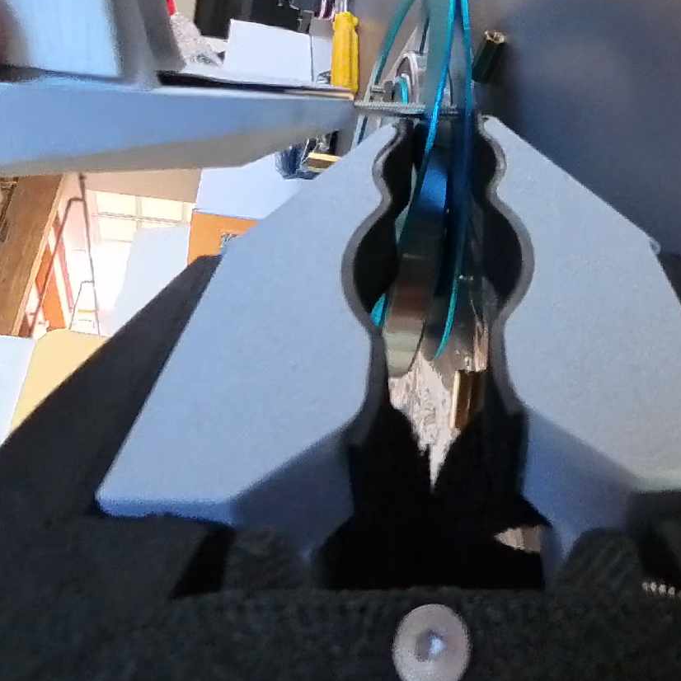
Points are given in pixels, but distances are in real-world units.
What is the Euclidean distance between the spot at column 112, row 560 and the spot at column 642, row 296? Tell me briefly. Somewhere around 65 millimetres.
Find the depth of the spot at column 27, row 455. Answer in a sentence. The camera is 78 millimetres from the spot at column 27, row 455.
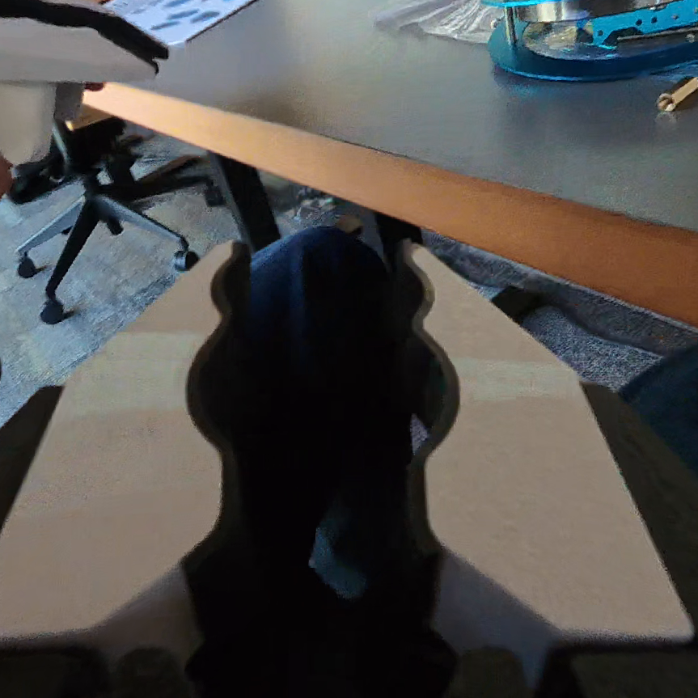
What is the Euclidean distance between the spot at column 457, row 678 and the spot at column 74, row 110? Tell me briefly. Somewhere around 310 millimetres.
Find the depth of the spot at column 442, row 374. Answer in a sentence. The camera is 98 millimetres from the spot at column 442, row 374.
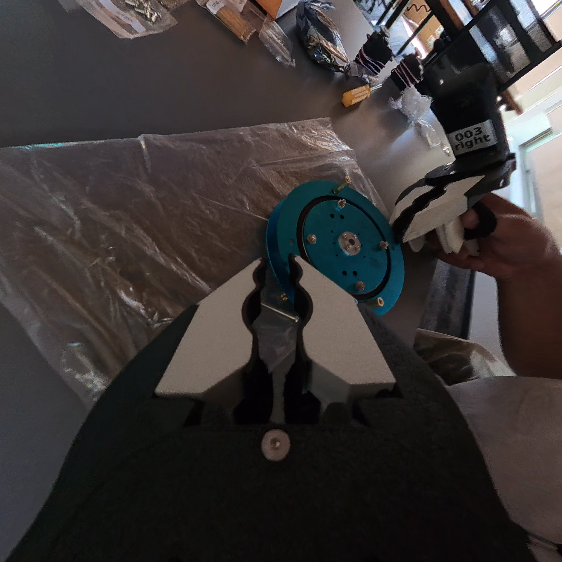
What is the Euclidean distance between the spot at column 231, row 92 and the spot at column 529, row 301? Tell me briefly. Somewhere around 413 millimetres.
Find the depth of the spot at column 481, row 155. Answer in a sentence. The camera is 253 millimetres from the spot at column 481, row 155.
